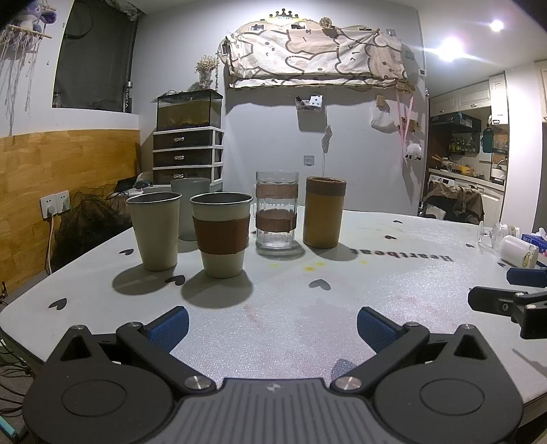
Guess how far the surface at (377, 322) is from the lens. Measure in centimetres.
Looks like 11.4 centimetres.

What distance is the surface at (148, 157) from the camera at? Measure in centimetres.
Looks like 134.3 centimetres.

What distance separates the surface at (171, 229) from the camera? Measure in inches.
Close to 13.0 inches.

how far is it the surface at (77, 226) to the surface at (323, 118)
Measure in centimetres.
Estimated: 122.9 centimetres.

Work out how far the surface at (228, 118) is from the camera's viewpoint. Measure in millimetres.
I'd estimate 1224 millimetres.

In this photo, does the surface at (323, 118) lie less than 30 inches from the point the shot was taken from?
no

